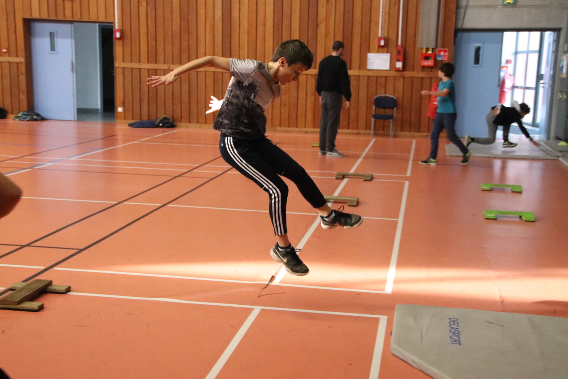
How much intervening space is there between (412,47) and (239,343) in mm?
10868

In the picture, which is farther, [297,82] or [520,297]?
[297,82]

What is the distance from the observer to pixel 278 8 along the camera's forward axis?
12695 millimetres

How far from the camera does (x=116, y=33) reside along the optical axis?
1327cm

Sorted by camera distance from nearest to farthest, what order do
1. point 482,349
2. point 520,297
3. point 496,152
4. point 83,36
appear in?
point 482,349, point 520,297, point 496,152, point 83,36

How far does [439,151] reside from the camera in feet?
33.3

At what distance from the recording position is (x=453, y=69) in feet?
26.0

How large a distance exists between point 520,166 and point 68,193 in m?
6.52

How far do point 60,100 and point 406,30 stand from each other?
8846 millimetres

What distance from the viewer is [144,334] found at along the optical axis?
2.76m

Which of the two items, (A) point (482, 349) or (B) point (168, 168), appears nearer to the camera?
(A) point (482, 349)

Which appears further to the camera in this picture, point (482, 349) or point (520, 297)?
point (520, 297)

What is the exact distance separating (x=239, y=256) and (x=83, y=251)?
115 cm

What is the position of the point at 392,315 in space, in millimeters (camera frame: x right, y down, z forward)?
(603, 703, 3080)

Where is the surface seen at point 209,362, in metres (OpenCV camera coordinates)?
(-0.34, 0.78, 2.51)

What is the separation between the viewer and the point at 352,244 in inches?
173

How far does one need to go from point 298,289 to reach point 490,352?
1251 millimetres

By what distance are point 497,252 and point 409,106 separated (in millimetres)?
8810

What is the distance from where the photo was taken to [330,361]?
8.35 feet

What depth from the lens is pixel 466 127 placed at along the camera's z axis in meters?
12.8

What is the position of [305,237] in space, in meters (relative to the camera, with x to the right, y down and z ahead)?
(0.18, 0.40, 4.59)

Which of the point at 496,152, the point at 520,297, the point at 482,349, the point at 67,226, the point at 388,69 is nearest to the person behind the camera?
the point at 482,349

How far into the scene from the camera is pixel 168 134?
1212 centimetres
